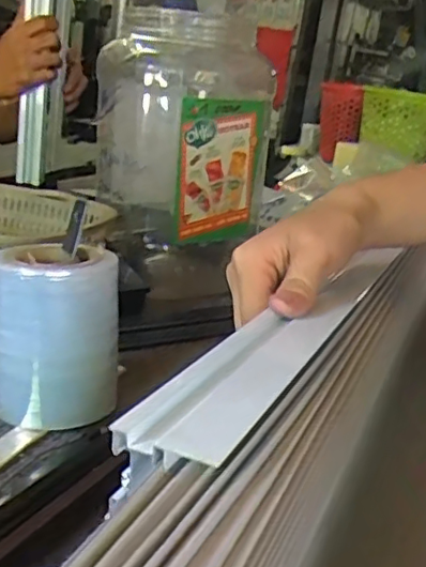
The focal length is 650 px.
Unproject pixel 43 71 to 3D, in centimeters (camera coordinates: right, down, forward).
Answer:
(-25.2, -31.6, 96.8)

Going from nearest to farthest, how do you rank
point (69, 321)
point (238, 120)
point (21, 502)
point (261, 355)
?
point (261, 355), point (21, 502), point (69, 321), point (238, 120)

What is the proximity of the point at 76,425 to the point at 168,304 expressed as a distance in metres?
0.28

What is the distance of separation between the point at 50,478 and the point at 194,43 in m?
0.46

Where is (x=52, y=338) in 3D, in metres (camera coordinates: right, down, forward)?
(-0.095, 0.033, 0.381)

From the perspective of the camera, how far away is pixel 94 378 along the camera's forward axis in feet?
1.31

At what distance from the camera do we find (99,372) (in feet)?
1.32

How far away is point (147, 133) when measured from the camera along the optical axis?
670mm

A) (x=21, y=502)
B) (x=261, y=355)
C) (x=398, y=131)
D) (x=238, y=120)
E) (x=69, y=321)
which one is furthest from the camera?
(x=398, y=131)

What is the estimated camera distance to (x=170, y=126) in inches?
27.26

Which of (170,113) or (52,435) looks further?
(170,113)

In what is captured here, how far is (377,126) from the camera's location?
205.2 cm

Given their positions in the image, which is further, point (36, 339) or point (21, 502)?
point (36, 339)

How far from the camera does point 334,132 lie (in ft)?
7.58

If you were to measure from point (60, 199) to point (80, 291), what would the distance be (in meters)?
0.37

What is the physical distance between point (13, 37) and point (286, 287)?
29.51 inches

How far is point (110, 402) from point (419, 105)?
73.94 inches

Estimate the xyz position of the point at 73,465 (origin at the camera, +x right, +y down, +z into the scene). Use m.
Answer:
(-0.075, 0.098, 0.345)

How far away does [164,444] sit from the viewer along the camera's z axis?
201mm

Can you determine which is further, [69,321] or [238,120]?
[238,120]

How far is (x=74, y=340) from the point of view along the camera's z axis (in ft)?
1.27

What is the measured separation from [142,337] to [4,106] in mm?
771

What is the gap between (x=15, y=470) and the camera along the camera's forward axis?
0.36m
